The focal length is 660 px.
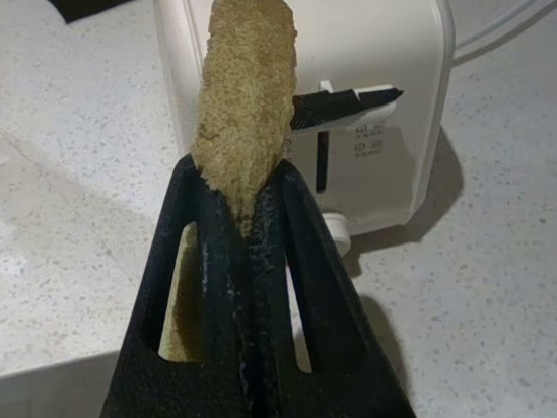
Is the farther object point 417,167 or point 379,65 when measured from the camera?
point 417,167

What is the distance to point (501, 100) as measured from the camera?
0.50 m

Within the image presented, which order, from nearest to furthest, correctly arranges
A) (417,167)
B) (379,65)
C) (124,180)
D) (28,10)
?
(379,65)
(417,167)
(124,180)
(28,10)

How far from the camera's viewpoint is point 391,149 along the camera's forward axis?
0.33m

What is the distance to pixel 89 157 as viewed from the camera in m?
0.44

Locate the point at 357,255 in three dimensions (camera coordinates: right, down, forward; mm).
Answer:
(46, 28, 416)

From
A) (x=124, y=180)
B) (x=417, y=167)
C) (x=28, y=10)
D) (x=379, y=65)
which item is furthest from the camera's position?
(x=28, y=10)

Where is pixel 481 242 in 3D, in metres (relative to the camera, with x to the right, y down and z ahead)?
(0.121, 0.021, 0.426)

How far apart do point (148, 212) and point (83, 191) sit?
0.165 ft

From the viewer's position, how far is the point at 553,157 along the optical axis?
467mm

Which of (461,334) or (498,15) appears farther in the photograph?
(498,15)

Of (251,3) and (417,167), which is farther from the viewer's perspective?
(417,167)

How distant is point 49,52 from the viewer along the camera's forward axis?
0.51m

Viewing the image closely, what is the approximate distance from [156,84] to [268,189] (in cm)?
38.4

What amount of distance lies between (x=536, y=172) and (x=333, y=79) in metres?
0.23

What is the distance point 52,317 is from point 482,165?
0.29 m

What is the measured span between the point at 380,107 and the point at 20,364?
0.24m

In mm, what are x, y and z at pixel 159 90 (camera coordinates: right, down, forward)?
(-88, -87, 477)

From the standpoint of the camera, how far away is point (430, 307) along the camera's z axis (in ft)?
1.30

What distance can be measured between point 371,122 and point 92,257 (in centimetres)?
19.4

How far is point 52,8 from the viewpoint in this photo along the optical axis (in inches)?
21.19

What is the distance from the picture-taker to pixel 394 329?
38.5cm

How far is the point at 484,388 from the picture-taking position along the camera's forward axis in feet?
1.20
